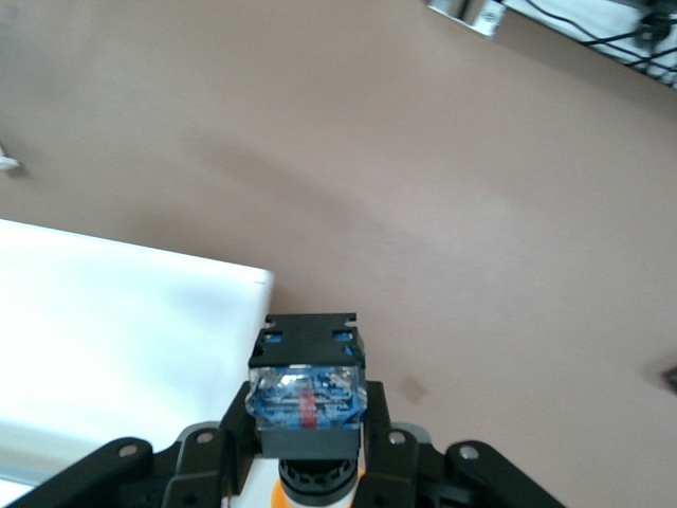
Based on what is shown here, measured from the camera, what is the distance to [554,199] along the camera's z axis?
1.575 ft

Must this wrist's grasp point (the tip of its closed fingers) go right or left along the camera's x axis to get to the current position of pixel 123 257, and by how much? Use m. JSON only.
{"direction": "left", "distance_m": 0.150}

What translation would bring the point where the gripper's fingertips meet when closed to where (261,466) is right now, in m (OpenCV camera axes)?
(-0.084, 0.192, 0.322)

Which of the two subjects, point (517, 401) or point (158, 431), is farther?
point (517, 401)

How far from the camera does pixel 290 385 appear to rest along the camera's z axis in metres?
0.119

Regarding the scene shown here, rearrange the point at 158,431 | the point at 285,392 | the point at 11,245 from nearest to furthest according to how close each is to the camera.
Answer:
the point at 285,392, the point at 11,245, the point at 158,431

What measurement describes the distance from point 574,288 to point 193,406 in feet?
1.412

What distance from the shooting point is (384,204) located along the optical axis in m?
0.492

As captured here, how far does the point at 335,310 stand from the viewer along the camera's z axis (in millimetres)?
494

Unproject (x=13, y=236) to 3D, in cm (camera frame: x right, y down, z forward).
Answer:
(-25.0, -1.5, 30.9)

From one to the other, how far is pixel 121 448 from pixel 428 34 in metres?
0.524

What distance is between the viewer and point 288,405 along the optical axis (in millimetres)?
121

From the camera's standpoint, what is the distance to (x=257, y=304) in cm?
29.4

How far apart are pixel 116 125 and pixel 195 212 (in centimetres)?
15.0

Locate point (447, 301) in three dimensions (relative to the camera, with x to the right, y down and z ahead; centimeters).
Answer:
(12.7, 5.4, 48.6)

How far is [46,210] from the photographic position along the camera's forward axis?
1.689 ft

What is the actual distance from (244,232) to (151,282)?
0.670 feet

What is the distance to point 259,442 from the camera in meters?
0.143

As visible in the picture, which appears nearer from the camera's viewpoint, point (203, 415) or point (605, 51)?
point (203, 415)

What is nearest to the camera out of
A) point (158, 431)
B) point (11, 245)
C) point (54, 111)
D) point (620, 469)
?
point (11, 245)

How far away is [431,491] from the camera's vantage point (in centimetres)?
10.5

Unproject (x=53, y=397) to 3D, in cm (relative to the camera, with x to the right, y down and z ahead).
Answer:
(-26.5, 13.1, 37.3)

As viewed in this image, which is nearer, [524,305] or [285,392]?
[285,392]

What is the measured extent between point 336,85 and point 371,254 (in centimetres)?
21.0

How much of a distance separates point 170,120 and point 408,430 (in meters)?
0.500

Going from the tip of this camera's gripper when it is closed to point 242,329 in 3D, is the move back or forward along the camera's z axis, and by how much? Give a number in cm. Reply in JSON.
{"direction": "forward", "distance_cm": 13.8}

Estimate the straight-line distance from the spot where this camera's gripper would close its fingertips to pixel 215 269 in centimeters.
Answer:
15.6
